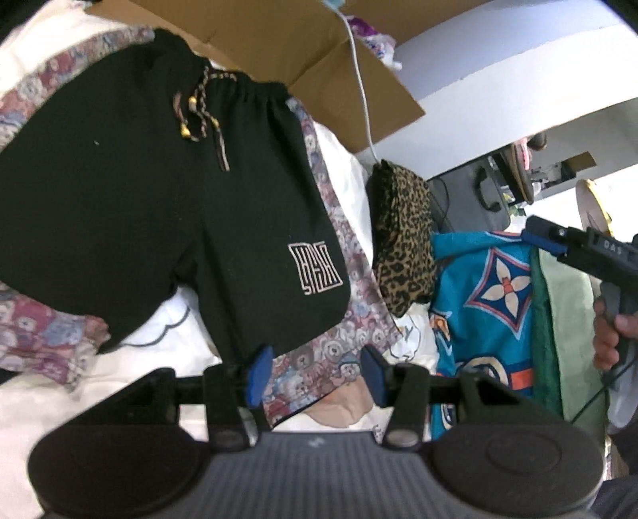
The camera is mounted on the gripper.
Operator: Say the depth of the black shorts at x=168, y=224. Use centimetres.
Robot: 28.7
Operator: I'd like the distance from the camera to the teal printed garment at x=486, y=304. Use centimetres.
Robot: 63.4
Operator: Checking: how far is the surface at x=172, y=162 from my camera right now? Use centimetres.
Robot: 30.8
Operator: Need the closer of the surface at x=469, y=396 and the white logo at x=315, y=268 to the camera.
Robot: surface at x=469, y=396
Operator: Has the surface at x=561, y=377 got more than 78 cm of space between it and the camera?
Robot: no
